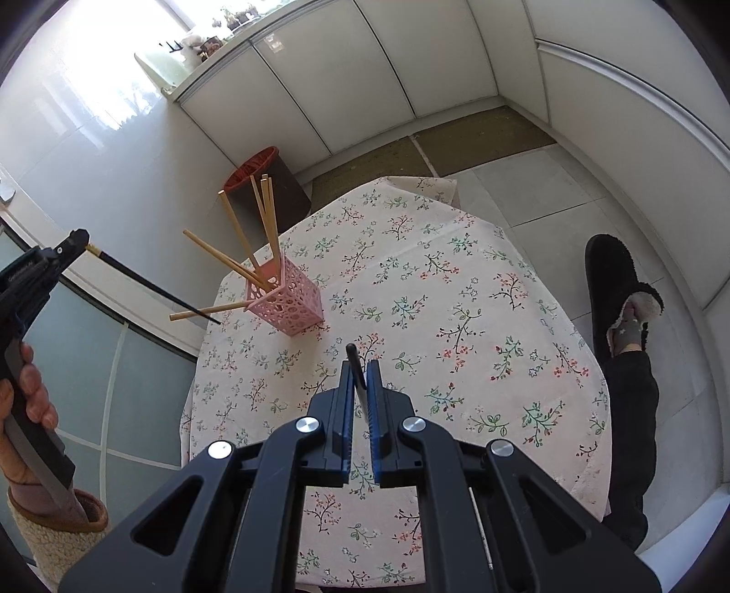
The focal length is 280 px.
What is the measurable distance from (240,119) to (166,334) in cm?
90.5

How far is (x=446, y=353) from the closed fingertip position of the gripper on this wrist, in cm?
20.8

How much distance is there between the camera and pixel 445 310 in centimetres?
33.8

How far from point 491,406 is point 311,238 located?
0.419 m

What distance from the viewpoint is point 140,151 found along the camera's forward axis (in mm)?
589

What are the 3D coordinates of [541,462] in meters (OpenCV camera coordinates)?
(0.178, 0.158, 0.200)

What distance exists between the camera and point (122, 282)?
16.34 inches

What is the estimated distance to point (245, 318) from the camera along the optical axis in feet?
1.703

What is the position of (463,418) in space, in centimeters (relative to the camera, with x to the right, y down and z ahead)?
(10.9, 12.3, 26.4)

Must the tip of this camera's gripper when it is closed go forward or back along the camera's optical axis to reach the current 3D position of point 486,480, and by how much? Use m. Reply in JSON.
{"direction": "back", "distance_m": 0.075}

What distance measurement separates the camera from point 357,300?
16.21 inches

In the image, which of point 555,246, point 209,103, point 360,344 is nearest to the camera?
point 360,344

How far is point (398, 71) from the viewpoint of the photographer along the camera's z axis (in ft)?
2.609

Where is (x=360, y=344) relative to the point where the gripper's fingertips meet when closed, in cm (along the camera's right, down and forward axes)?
(0.0, 2.0, 24.2)

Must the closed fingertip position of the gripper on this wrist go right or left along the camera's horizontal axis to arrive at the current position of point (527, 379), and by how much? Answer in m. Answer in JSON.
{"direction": "right", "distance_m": 0.175}

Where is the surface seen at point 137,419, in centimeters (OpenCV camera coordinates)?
(-41.2, 21.8, 36.5)

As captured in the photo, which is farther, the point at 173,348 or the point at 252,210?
the point at 252,210

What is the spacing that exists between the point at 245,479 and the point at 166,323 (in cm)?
59.0

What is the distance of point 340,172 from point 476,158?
58.3 cm

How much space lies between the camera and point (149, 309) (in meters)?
0.469

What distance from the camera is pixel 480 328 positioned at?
1.001ft

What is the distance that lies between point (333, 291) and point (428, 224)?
0.608 feet

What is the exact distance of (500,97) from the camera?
0.871 metres

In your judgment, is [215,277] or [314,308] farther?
[215,277]

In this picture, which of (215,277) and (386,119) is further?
(386,119)

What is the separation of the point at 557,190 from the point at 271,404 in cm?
87.6

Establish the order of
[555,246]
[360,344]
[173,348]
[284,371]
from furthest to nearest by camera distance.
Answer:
[555,246] → [173,348] → [284,371] → [360,344]
